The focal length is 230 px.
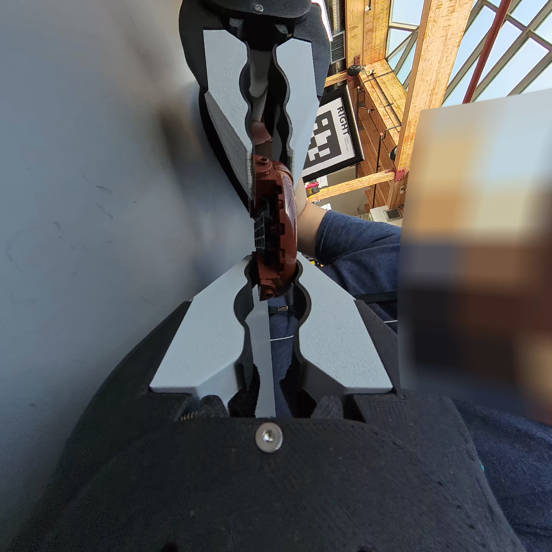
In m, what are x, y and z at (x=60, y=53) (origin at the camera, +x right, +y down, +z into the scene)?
(-0.098, -0.101, 0.105)

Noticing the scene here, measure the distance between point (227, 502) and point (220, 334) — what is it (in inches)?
1.75

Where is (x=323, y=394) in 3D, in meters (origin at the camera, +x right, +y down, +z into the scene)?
(0.014, 0.034, 0.068)

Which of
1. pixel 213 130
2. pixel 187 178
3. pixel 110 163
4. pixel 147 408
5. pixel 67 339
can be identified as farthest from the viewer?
pixel 213 130

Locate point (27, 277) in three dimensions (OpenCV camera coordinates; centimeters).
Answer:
(-8.3, 0.1, 7.7)

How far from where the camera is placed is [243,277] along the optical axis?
10.9 centimetres

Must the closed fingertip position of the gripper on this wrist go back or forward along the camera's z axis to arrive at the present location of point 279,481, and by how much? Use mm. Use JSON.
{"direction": "back", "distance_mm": 109}

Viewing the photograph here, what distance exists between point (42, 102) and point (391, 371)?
6.41 inches

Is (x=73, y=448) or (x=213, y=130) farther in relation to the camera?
(x=213, y=130)

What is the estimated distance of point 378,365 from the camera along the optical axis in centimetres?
6.9

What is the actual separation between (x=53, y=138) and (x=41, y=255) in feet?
0.168

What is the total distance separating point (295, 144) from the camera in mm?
135

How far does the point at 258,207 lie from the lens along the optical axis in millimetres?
118

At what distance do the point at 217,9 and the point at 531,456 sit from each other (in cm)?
44.4

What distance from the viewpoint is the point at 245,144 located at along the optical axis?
0.129 metres

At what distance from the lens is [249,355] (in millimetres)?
78

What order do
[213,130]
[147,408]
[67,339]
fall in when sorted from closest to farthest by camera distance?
1. [147,408]
2. [67,339]
3. [213,130]

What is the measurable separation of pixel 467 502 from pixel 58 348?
12.0cm

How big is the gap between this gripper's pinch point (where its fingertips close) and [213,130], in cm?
19.0

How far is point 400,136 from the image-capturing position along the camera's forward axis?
15.719 ft

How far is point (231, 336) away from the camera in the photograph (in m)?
0.079

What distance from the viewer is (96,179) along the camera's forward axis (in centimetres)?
11.0

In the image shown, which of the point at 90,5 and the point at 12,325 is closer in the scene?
the point at 12,325

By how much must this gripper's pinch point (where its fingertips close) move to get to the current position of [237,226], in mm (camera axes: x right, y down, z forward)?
(-48, -48, 141)

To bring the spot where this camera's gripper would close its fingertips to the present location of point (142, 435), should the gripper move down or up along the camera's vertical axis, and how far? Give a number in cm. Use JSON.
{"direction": "down", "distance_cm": 5.2}

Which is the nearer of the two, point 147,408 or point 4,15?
point 147,408

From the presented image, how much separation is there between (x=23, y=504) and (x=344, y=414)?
0.094 meters
